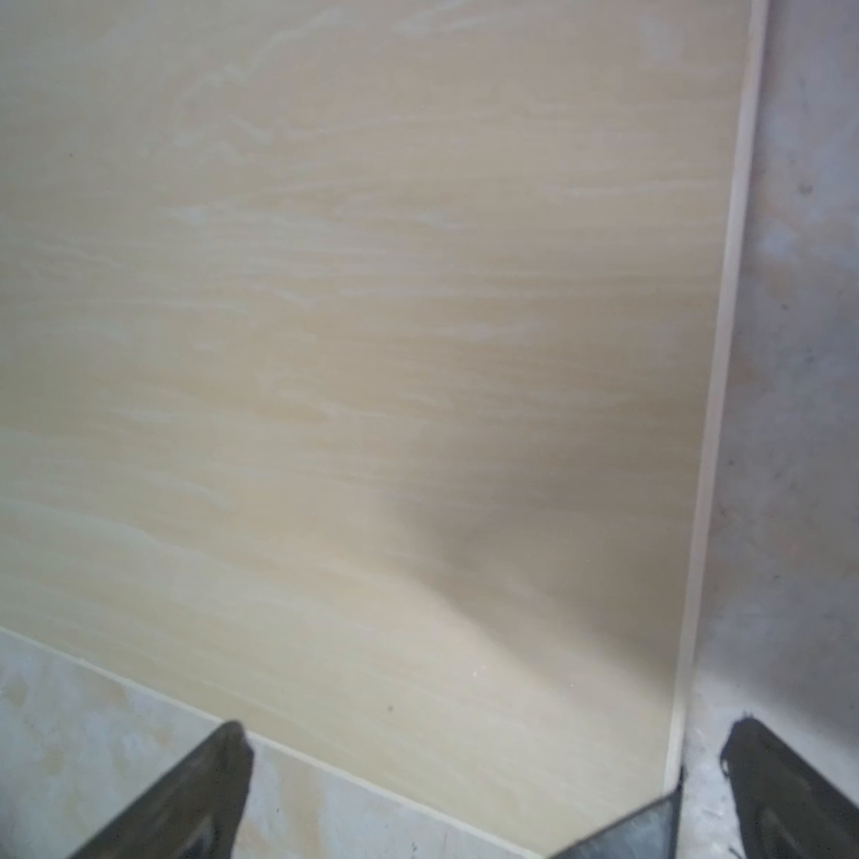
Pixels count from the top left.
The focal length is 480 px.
I'm trying to aim at the board at pixel (278, 288) — tell me the sideways and up/down shift. (in inches) Format: JSON Count left and up as positive.
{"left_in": 2.7, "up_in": 2.5}
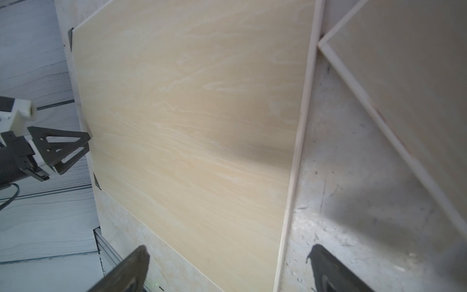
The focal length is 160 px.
I'm trying to aim at the board at pixel (394, 48) — tell me the sideways and up/down shift. (in inches) Format: JSON Use signs: + is left and up.
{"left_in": -3.0, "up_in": 3.7}
